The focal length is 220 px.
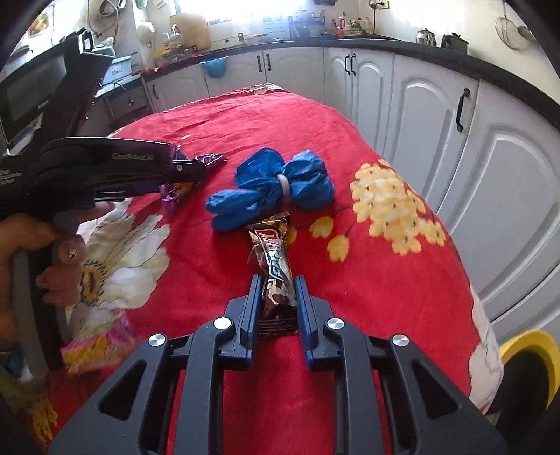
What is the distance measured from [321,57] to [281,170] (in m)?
1.510

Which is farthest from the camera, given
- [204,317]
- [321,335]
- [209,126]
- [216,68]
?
[216,68]

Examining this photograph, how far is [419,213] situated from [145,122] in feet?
1.869

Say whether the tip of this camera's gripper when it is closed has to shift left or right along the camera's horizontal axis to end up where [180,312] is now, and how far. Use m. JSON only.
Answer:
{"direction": "left", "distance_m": 0.059}

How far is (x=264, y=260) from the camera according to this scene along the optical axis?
118 mm

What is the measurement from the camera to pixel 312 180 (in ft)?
0.460

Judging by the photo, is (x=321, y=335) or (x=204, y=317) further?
(x=204, y=317)

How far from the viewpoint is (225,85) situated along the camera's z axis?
3.884 feet

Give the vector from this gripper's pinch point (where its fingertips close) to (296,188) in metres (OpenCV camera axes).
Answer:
(0.011, -0.064, 0.012)

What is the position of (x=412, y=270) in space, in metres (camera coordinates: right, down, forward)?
(0.078, 0.024, 0.107)

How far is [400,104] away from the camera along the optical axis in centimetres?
59.5

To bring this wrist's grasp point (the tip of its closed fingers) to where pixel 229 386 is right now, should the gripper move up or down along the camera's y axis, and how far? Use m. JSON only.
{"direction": "down", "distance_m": 0.041}

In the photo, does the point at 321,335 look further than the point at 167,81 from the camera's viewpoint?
No

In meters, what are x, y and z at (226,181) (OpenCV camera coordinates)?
(-0.047, -0.044, 0.188)

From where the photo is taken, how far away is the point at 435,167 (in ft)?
1.700

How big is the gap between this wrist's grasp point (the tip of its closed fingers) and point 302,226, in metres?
0.044

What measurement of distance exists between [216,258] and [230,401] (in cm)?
8.9

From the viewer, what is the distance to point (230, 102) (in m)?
0.386

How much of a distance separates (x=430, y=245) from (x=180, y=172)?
0.632 feet

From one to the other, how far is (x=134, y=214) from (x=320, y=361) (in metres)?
0.199

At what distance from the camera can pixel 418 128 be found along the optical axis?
21.44 inches

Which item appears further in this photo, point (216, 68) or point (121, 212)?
point (216, 68)

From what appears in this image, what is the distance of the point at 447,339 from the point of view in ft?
0.253

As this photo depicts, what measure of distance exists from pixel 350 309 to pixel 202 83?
5.150 feet

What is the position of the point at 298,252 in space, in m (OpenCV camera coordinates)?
(0.012, 0.014, 0.134)

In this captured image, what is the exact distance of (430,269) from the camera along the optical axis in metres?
0.103

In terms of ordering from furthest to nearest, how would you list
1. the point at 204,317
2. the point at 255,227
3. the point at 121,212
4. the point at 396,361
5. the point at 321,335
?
the point at 121,212 → the point at 255,227 → the point at 204,317 → the point at 321,335 → the point at 396,361
